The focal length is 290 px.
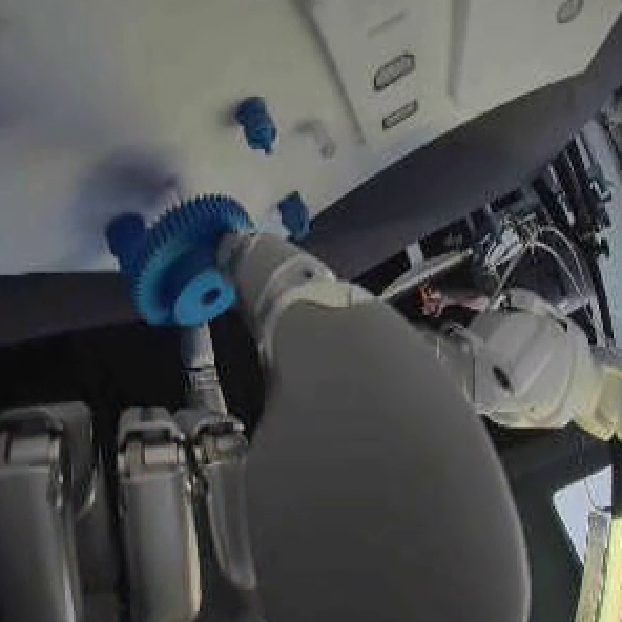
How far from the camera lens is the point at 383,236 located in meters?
0.452

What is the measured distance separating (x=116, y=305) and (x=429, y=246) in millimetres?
1610

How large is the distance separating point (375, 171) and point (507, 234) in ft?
4.349

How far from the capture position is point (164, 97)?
9.4 cm

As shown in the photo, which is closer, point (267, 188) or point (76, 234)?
point (76, 234)

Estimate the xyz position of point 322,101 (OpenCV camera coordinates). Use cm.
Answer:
(0.8, -8.9, 14.1)

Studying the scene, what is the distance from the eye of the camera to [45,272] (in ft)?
0.398

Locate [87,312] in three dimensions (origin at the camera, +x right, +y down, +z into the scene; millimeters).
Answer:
(-182, -7, 189)

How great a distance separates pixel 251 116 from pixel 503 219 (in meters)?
1.316

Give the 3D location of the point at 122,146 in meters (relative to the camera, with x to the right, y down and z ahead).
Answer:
(-0.076, -0.060, 0.099)

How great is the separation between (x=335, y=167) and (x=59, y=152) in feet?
0.566

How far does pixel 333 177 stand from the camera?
0.220m

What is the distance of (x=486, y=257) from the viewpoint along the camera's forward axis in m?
1.271

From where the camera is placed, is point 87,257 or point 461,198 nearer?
point 87,257

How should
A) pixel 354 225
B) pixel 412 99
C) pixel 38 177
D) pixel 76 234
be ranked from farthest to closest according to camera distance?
pixel 354 225
pixel 412 99
pixel 76 234
pixel 38 177

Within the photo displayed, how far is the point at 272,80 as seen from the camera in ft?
0.378

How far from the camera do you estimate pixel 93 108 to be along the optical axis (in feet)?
0.253

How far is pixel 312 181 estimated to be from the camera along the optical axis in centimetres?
21.1

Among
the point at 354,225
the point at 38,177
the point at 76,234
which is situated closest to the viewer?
the point at 38,177

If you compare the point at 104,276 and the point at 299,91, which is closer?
the point at 299,91

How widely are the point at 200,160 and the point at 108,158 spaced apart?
4.7 centimetres

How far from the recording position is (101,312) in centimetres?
20.5

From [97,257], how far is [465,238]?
1.568 metres
